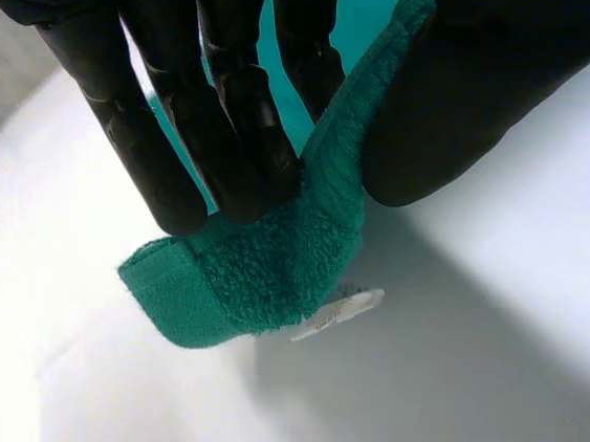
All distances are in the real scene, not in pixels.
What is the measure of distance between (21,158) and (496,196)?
1.823ft

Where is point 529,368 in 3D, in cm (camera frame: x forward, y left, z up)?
(15.0, -8.6, -5.4)

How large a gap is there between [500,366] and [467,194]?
76mm

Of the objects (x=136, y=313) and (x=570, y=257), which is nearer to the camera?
(x=570, y=257)

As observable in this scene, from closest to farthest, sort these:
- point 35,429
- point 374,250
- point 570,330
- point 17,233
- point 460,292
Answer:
point 570,330 < point 460,292 < point 374,250 < point 35,429 < point 17,233

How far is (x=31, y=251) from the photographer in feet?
1.22

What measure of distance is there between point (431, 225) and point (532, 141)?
59mm

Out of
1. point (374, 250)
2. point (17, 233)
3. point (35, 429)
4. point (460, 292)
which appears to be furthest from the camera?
point (17, 233)

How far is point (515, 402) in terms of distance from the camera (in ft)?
0.48

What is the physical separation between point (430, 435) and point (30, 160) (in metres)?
0.53

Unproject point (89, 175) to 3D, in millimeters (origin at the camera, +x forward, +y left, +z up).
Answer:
(388, 196, 44)

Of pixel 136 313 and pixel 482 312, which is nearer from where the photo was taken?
pixel 482 312

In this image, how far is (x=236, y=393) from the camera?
0.20 meters

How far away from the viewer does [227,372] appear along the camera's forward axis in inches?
8.14

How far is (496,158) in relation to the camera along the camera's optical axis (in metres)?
0.19

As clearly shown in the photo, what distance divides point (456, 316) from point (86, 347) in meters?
0.23

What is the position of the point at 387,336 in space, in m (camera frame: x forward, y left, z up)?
(0.181, -0.040, -0.051)

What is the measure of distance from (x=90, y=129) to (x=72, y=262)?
183mm

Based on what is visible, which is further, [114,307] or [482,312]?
[114,307]

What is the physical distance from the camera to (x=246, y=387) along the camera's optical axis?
199 mm

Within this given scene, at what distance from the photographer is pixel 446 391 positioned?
0.519 ft

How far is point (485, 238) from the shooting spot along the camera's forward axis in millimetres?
179

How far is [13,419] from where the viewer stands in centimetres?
26.9
